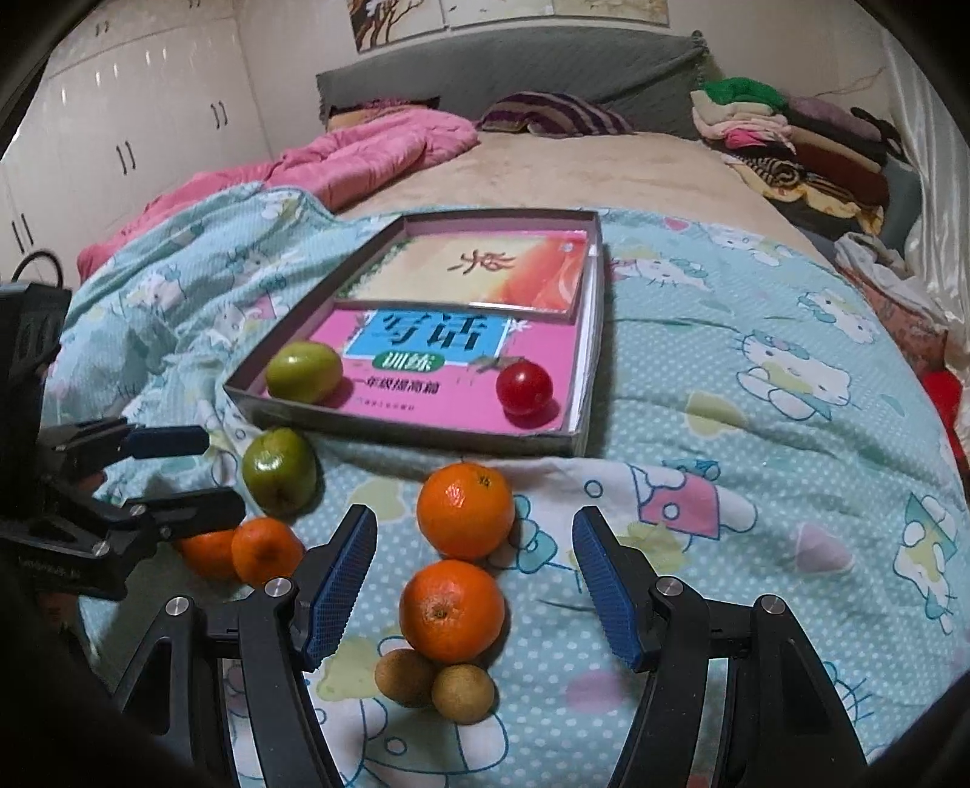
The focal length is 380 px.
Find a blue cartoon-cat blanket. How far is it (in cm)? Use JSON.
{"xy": [769, 444], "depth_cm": 15.3}
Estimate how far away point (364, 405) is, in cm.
21.8
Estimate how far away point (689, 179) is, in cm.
56.1
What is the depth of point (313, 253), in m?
0.422
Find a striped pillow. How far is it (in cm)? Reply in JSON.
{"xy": [537, 113], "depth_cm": 105.8}
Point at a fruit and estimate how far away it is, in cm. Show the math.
Pixel: (466, 507)
Edge pixels: (417, 502), (514, 519)
Apparent size = sqrt((514 - 417)^2 + (519 - 502)^2) = 98 px
Actual size ≈ 3.8 cm
Depth = focal length * actual size / apparent size = 380 * 3.8 / 98 = 14.7 cm
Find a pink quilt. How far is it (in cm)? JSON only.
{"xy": [345, 165], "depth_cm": 58.3}
